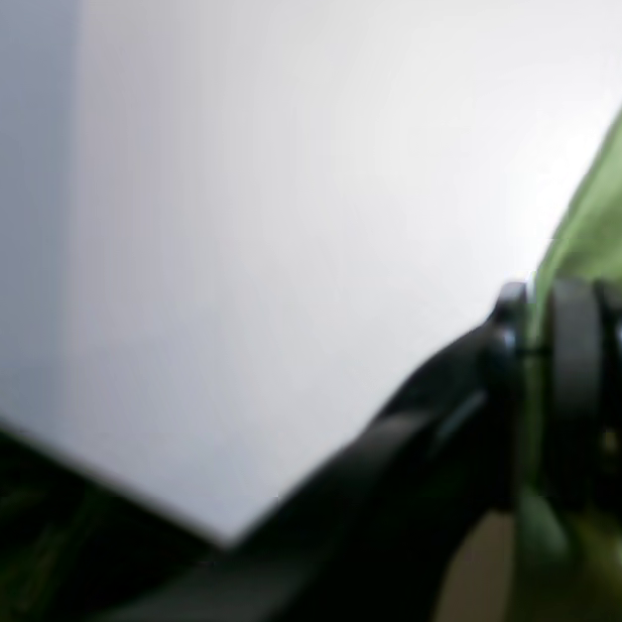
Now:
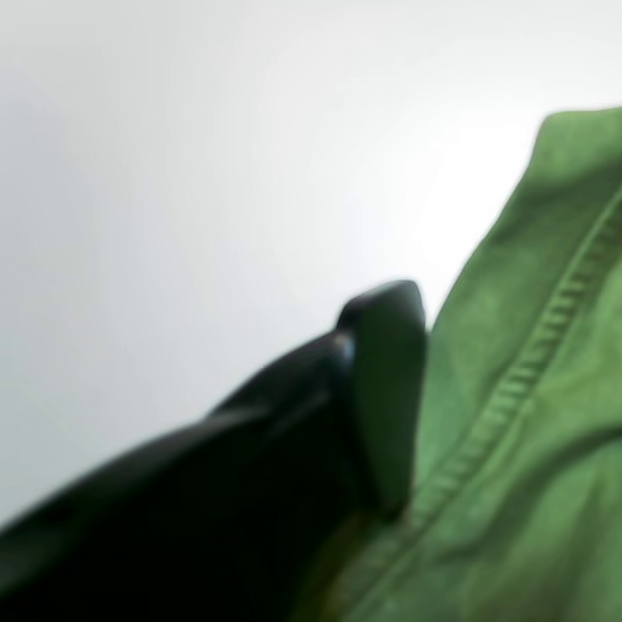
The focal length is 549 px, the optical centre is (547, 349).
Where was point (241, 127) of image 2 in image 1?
out of view
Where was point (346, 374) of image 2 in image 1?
on the gripper
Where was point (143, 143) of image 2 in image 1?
out of view
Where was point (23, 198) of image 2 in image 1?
out of view
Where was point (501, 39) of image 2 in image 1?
out of view
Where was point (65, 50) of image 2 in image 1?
out of view
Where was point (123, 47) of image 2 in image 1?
out of view
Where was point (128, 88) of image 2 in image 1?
out of view
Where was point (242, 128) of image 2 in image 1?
out of view
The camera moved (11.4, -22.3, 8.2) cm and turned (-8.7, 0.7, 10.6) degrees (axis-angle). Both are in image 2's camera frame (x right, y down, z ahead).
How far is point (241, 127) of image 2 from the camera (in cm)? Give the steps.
In image 1: out of view, so can't triangulate
Depth by eye ≈ 11.9 cm
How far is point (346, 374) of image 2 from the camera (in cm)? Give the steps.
In image 1: it moves with the camera, so can't triangulate
Depth by eye ≈ 8.0 cm
